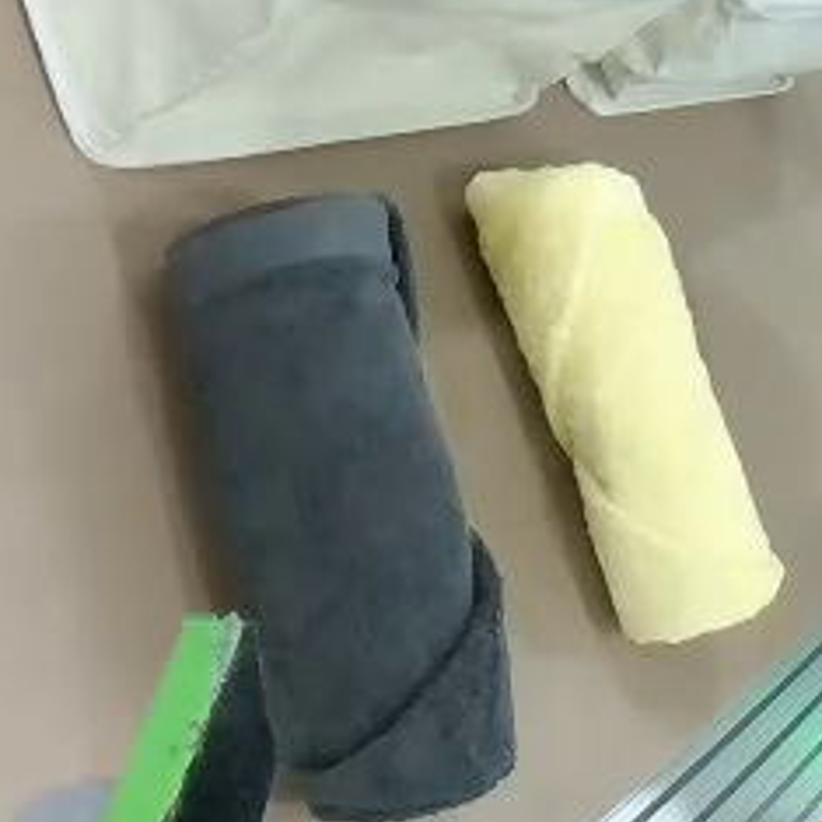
- quick one: does the yellow towel at 575,250 move right or left to get to the dark grey towel at 358,564?
A) left
B) right
- A)
- The dark grey towel at 358,564 is the goal: which vertical direction on screen gets the yellow towel at 575,250 there?
A) down
B) up
- A)
- Does the yellow towel at 575,250 span more than 4 centimetres in width?
A) Yes
B) No
- A)
- Is a gripper opening of 20 centimetres wide enough to fit around the dark grey towel at 358,564?
A) Yes
B) No
- A)
